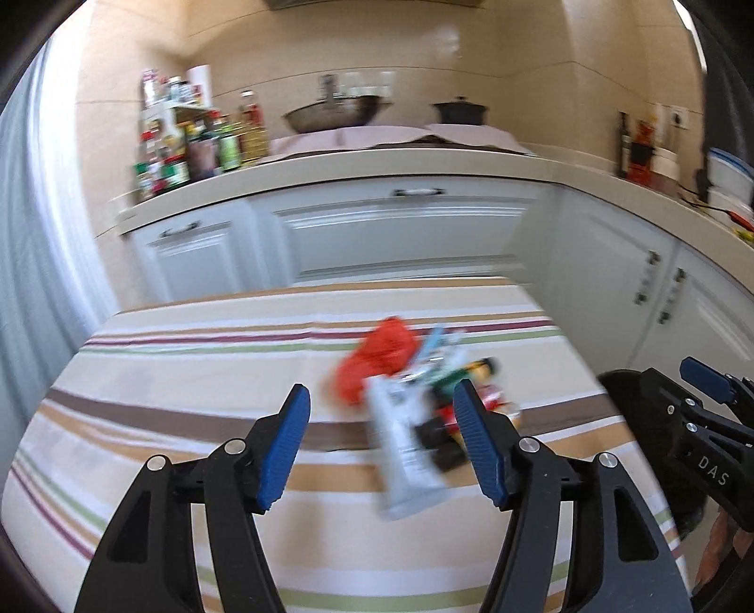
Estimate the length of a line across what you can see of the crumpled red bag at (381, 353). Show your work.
Real span ≈ 9.0 cm
Edges: (334, 394), (411, 329)
Span in pixels = √((411 − 334)² + (394 − 329)²) = 101 px
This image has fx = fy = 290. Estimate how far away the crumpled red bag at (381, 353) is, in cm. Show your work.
Depth = focal length × real span ÷ span in pixels = 290 × 9.0 ÷ 101 = 25.8 cm
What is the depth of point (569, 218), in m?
0.628
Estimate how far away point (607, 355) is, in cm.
54.5
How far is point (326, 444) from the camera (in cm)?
20.4
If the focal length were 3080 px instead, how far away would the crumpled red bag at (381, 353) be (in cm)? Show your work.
Depth = focal length × real span ÷ span in pixels = 3080 × 9.0 ÷ 101 = 274.5 cm
